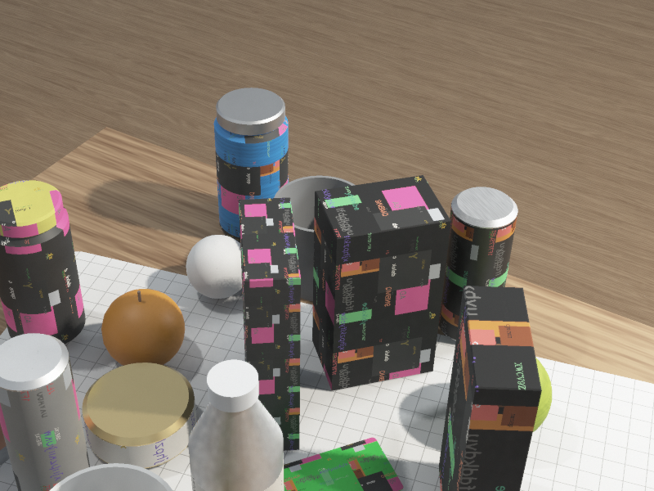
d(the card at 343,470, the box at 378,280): 14.6 cm
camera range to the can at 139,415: 77.6 cm
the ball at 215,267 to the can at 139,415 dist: 16.6 cm
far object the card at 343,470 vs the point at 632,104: the point at 632,104
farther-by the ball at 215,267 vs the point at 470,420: 27.4 cm
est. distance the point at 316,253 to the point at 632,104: 181.8 cm
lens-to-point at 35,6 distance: 277.9 cm
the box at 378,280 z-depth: 78.4 cm
